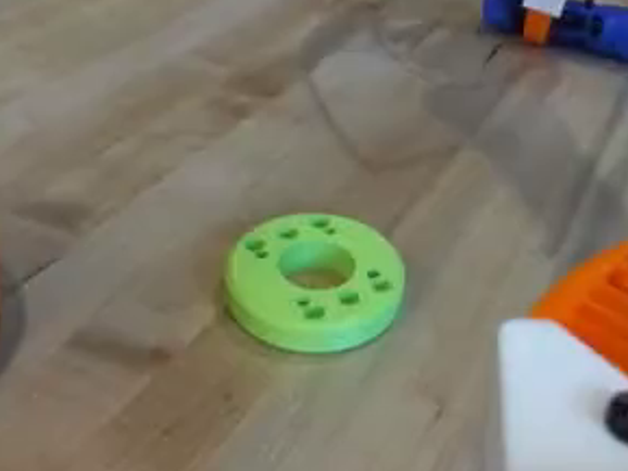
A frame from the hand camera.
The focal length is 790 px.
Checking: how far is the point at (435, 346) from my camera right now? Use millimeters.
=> Looks like 389 mm.
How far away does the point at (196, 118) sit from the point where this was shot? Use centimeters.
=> Its depth is about 54.6 cm.
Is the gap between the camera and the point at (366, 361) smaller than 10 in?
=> No.
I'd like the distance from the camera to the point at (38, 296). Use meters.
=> Somewhere near 0.408 m.
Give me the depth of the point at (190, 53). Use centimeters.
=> It's about 61.8 cm away.
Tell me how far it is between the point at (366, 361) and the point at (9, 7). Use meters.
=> Around 0.444 m, point to point.
